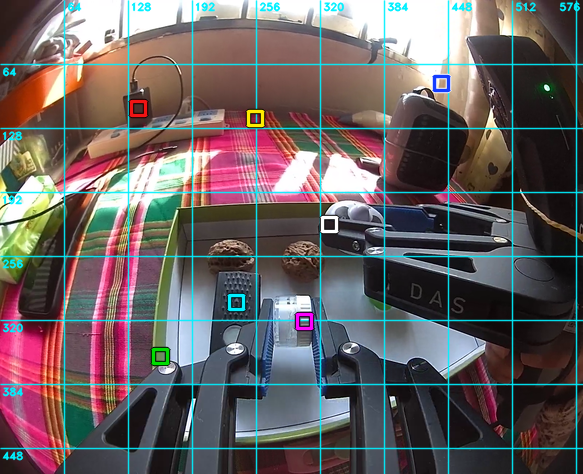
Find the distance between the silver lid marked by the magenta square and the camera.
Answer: Maybe 10.1 centimeters.
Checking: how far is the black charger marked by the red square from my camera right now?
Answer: 24.4 centimeters.
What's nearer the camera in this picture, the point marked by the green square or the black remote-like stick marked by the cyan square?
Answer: That would be the point marked by the green square.
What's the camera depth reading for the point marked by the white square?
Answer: Roughly 13.7 centimeters.
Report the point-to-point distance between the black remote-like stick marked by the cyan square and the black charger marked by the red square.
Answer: That's roughly 35.2 centimeters.
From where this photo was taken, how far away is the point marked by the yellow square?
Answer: Roughly 37.8 centimeters from the viewpoint.
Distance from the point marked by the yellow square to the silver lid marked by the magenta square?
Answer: It comes to 40.3 centimeters.
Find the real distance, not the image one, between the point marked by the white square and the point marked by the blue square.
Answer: My estimate is 53.8 centimeters.
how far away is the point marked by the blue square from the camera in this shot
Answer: I'd say 33.2 centimeters.
